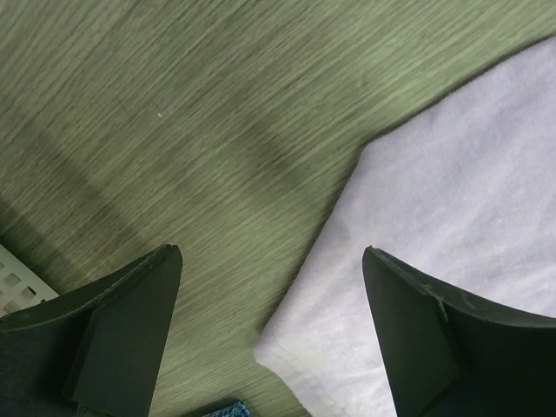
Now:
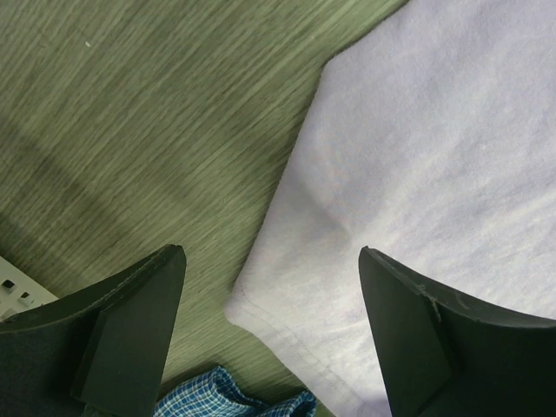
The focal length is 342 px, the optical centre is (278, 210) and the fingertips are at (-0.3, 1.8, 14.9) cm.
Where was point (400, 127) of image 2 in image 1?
[427, 201]
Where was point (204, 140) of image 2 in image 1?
[251, 199]
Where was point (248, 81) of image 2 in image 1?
[295, 153]
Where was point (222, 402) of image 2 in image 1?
out of view
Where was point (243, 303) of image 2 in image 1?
[272, 346]
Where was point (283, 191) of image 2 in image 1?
[319, 248]
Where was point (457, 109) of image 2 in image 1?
[477, 188]
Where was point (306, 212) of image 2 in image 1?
[338, 268]
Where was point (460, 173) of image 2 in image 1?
[477, 241]
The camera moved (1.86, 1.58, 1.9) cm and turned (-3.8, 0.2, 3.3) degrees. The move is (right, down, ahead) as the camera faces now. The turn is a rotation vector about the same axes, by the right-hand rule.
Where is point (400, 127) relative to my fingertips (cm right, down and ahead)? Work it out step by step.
In image 1: (427, 201)
Lens distortion: small
Without the rotation = (427, 201) rotated by (3.8, -0.2, -3.3) degrees = (425, 170)
Disparity in y = 170 - 127 = 43 px
Pixels from centre = 170 - 210 = -40 px
Depth = (focal length * move down - pixels from centre * move ahead) / disparity = (342 * 1.58 - (-40) * 1.9) / 43 = (540.36 - (-76)) / 43 = 616.36 / 43 = 14.3 cm
Right of the camera = (x - centre x) * depth / focal length = (400 - 278) * 14.3 / 342 = 5.1 cm
Down from the camera = (y - centre y) * depth / focal length = (127 - 210) * 14.3 / 342 = -3.5 cm
Offset = (right, down, depth) - fingertips = (5.1, -3.5, 14.3) - (-0.3, 1.8, 14.9) = (5.4, -5.3, -0.6) cm
Between the fingers? no
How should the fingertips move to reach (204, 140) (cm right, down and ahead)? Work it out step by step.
In image 1: (251, 199)
Lens distortion: small
Without the rotation = (251, 199) rotated by (3.8, -0.2, -3.3) degrees = (248, 178)
Disparity in x = 248 - 204 = 44 px
Pixels from centre = 248 - 278 = -30 px
Depth = (focal length * move right - pixels from centre * move ahead) / disparity = (342 * 1.86 - (-30) * 1.9) / 44 = (636.12 - (-57)) / 44 = 693.12 / 44 = 15.8 cm
Right of the camera = (x - centre x) * depth / focal length = (204 - 278) * 15.8 / 342 = -3.4 cm
Down from the camera = (y - centre y) * depth / focal length = (140 - 210) * 15.8 / 342 = -3.2 cm
Offset = (right, down, depth) - fingertips = (-3.4, -3.2, 15.8) - (-0.3, 1.8, 14.9) = (-3.1, -5.0, 0.9) cm
Between the fingers? no
